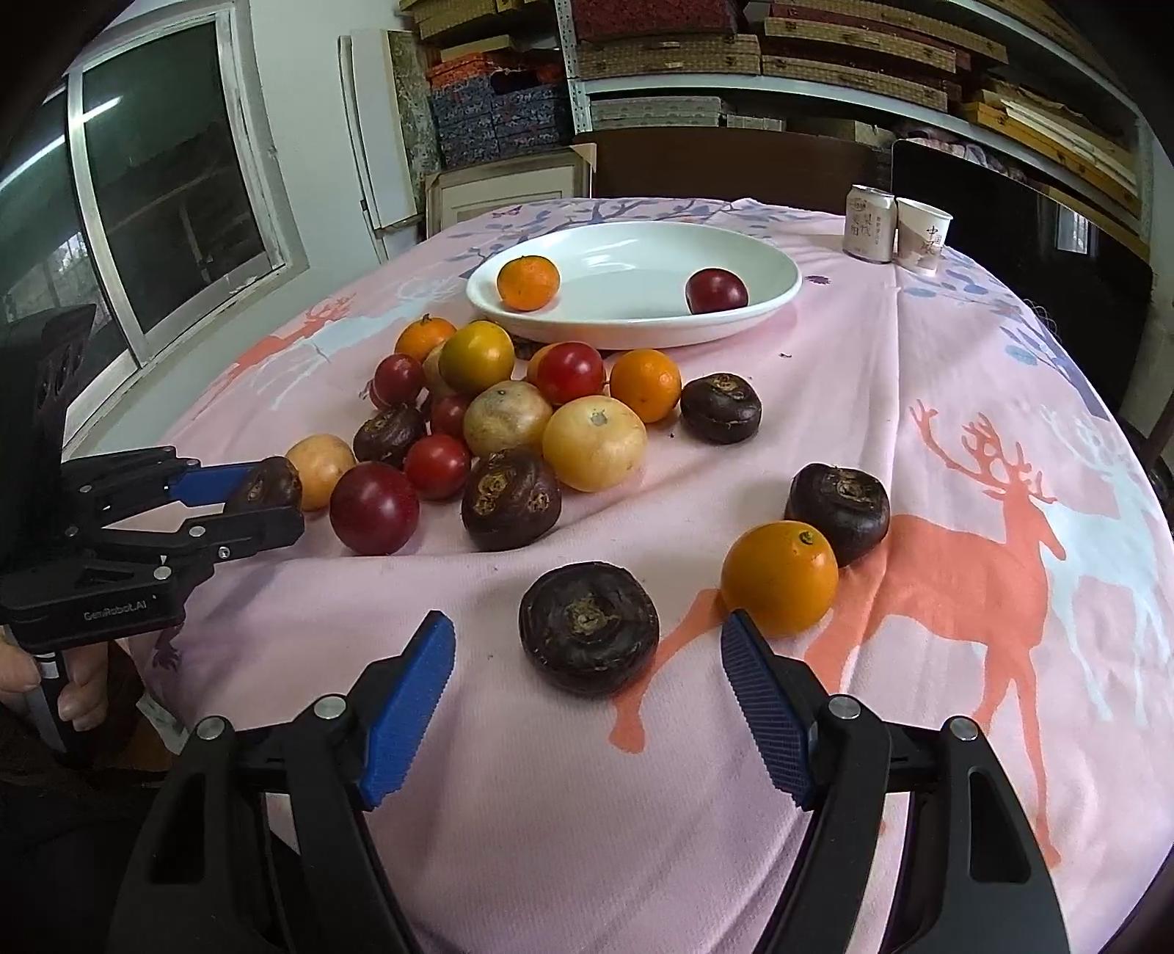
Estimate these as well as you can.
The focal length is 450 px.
[request] Would the centre of the photo get closer to the orange fruit at pixel (780, 574) if the orange fruit at pixel (780, 574) were nudged slightly leftward?
[reply] yes
[request] If the orange fruit at pixel (780, 574) is to end up where the dark brown fruit at pixel (588, 624) is now, must it go right or left in the camera view?
[reply] left
[request] To shove the dark red round fruit at pixel (373, 501) toward the middle of the image, which side of it do you press on, left or right?
[reply] left
[request] If the two objects switched spots, which would shift right in the camera's view, the dark brown fruit at pixel (588, 624) or the dark red round fruit at pixel (373, 501)?
[reply] the dark red round fruit
